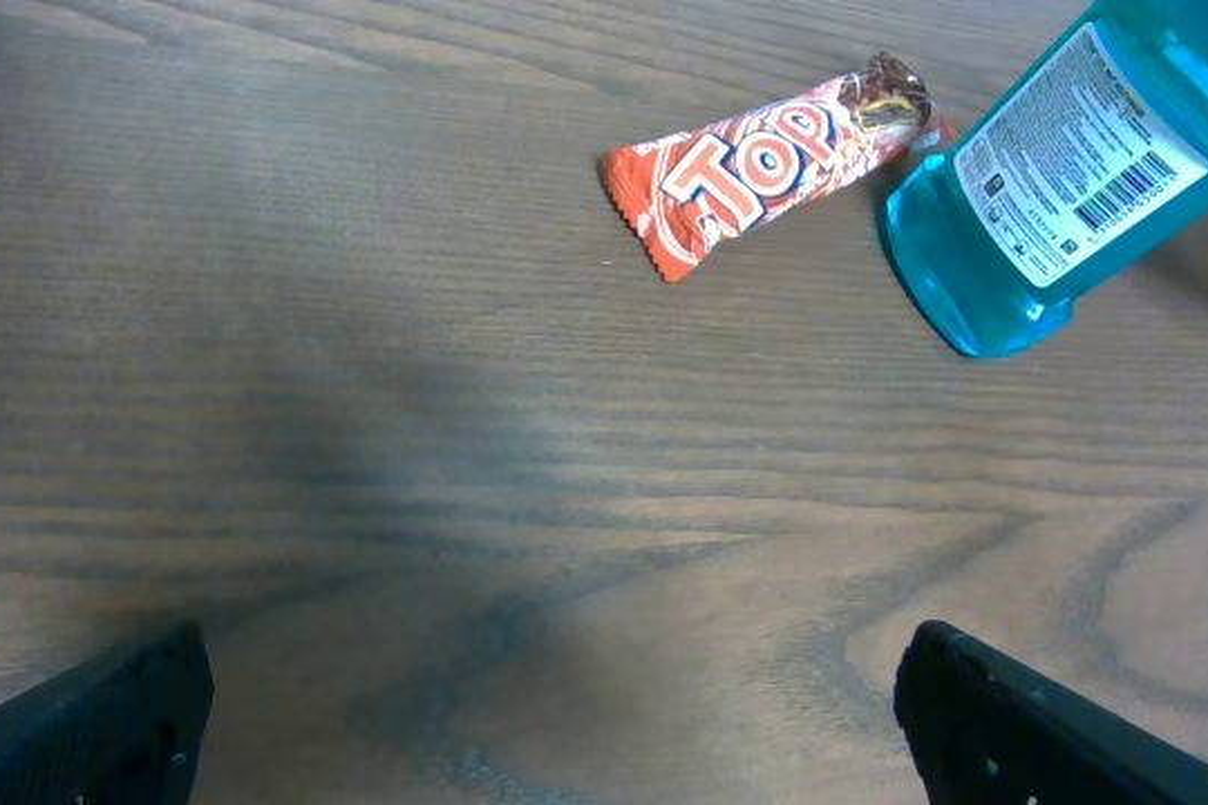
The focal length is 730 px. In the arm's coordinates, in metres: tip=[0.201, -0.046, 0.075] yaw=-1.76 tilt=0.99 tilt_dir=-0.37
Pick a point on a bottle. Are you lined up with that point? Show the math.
Bottle: at (1112, 146)
Spot straight below the gripper: (445, 724)
Error right in the image ≈ 0.169 m
Error up in the image ≈ 0.149 m
Image right, in the arm's axes = (cos(yaw), sin(yaw)) = (cos(-1.76), sin(-1.76)) = (-0.188, -0.982)
Image up, in the arm's axes = (-sin(yaw), cos(yaw)) = (0.982, -0.188)
Move = error right × image right + error up × image up = 0.169 × (-0.188, -0.982) + 0.149 × (0.982, -0.188) = (0.115, -0.194) m
Target = tip + move = (0.201, -0.046) + (0.115, -0.194) = (0.316, -0.240) m
Distance to move = √(0.115² + (-0.194)²) = 0.226 m
Lined up (within 0.02 m)? 0.226 ≥ 0.02, so no
